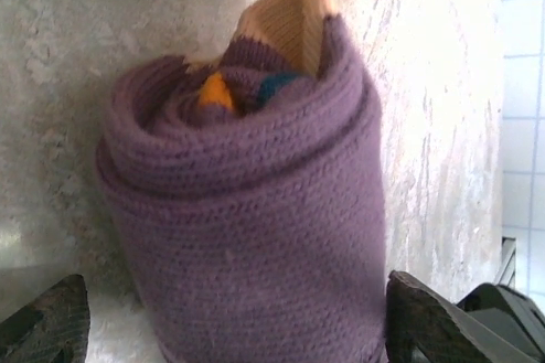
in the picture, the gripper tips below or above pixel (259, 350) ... above
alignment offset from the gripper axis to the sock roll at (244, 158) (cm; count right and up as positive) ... (0.1, 3.9)
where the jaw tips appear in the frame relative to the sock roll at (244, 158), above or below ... below
